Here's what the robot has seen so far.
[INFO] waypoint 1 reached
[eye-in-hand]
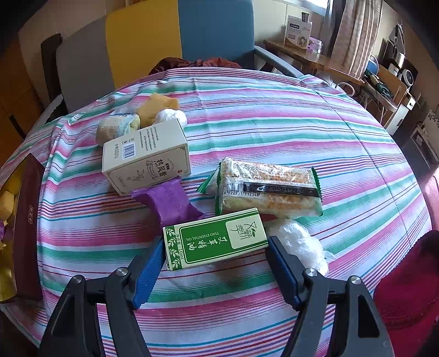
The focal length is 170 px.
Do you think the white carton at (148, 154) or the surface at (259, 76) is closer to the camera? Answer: The white carton at (148, 154).
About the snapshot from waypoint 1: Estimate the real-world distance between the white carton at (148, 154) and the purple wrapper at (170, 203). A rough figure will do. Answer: 2 inches.
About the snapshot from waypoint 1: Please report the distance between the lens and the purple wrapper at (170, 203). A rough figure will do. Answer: 6 inches.
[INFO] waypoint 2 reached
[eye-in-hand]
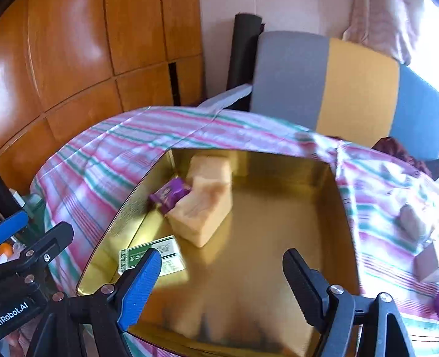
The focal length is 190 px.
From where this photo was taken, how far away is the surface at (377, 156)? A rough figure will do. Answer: 15 inches.
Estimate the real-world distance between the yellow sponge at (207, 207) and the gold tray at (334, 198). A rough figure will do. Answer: 7 inches.
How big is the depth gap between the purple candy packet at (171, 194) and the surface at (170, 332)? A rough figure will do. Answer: 5 inches.
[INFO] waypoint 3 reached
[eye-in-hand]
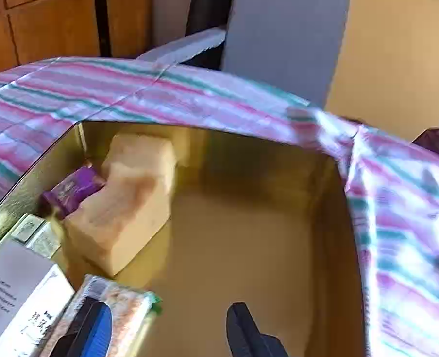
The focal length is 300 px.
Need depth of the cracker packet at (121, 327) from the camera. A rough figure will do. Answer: 6 inches.
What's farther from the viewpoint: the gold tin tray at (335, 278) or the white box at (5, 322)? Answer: The gold tin tray.
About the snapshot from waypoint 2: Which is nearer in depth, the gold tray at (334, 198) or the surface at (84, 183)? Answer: The gold tray at (334, 198).
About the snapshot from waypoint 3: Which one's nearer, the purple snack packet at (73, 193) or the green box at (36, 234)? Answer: The green box.
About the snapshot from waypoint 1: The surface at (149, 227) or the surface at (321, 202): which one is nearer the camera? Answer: The surface at (321, 202).
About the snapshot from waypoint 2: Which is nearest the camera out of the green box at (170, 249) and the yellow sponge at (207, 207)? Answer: The green box.
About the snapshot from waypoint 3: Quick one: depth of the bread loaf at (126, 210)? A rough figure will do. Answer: 8 inches.
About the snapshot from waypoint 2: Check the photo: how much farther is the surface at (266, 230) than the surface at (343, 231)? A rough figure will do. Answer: 2 inches.
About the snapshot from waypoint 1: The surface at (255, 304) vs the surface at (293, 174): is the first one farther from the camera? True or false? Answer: False.
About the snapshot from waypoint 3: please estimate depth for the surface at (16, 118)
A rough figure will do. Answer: 16 inches.
